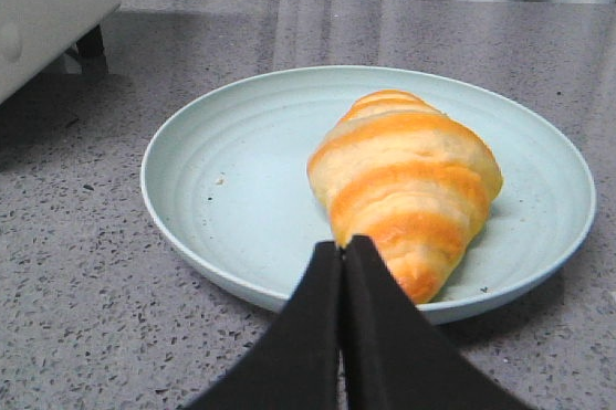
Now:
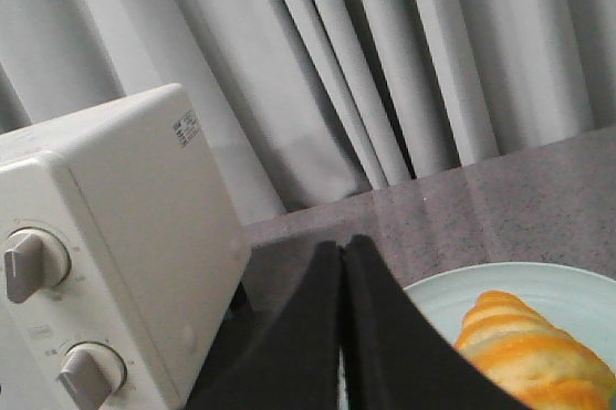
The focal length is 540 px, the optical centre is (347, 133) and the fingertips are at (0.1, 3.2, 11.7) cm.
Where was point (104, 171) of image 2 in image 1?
out of view
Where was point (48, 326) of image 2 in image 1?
out of view
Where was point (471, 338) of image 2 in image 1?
[361, 113]
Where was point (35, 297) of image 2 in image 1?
out of view
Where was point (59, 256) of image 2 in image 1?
out of view
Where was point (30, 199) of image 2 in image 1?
out of view
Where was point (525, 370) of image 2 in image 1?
[417, 145]
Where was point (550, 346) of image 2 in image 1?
[450, 128]
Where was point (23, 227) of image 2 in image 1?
out of view
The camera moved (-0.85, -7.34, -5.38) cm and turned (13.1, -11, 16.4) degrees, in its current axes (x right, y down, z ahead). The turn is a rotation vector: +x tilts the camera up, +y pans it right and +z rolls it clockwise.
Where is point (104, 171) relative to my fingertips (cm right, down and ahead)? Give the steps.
Same point in image 1: out of view, so can't triangulate
Depth by eye ≈ 32.2 cm
Right of the camera ≈ -14.3 cm
Down from the camera ≈ 2.3 cm
From the fingertips = (right, down, depth) - fingertips = (-14.3, 2.3, 32.2) - (0.1, 3.2, 11.7) = (-14.4, -0.9, 20.5) cm
If I closed now, would that point be between the fingertips? no
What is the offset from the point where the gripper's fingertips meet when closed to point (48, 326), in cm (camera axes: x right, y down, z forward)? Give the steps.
Same point in image 1: out of view, so can't triangulate
Depth by eye ≈ 30.9 cm
Right of the camera ≈ -16.9 cm
Down from the camera ≈ 10.9 cm
From the fingertips = (right, down, depth) - fingertips = (-16.9, 10.9, 30.9) - (0.1, 3.2, 11.7) = (-17.0, 7.7, 19.2) cm
If I closed now, would that point be between the fingertips? no
